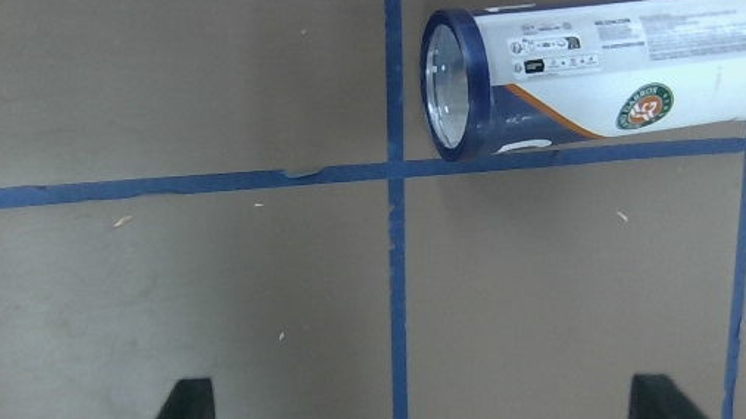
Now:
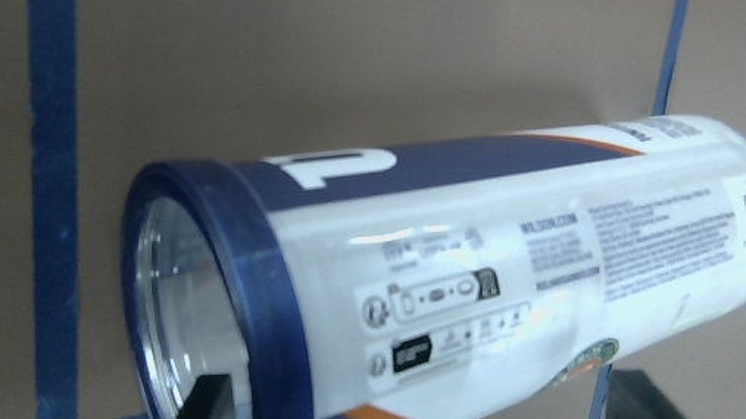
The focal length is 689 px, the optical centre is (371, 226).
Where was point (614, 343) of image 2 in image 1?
[667, 90]
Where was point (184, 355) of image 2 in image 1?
[445, 105]
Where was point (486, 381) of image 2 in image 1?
[579, 91]
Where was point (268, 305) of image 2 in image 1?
[471, 42]
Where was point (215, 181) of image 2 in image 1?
[453, 11]
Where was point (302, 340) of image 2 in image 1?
[485, 54]
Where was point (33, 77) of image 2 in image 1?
out of view
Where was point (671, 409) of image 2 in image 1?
on the gripper
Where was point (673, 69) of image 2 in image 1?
out of view
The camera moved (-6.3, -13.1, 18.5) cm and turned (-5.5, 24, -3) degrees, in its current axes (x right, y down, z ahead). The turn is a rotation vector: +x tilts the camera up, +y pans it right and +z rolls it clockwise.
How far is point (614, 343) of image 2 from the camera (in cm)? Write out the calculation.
In image 1: (667, 90)
Lens distortion: small
Without the rotation = (667, 90) rotated by (5.5, -24, 3) degrees = (373, 41)
Shift in y = 41 - 343 = -302 px
Pixels from centre = 41 - 226 = -185 px
Depth = (focal length * move down - pixels from centre * move ahead) / shift = (689 * (-13.1) - (-185) * 18.5) / (-302) = (-9025.9 - (-3422.5)) / (-302) = -5603.4 / (-302) = 18.6 cm
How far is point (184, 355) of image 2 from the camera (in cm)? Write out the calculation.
In image 1: (445, 105)
Lens distortion: small
Without the rotation = (445, 105) rotated by (5.5, -24, 3) degrees = (156, 24)
Shift in y = 24 - 355 = -331 px
Pixels from centre = 24 - 226 = -202 px
Depth = (focal length * move down - pixels from centre * move ahead) / shift = (689 * (-13.1) - (-202) * 18.5) / (-331) = (-9025.9 - (-3737)) / (-331) = -5288.9 / (-331) = 16.0 cm
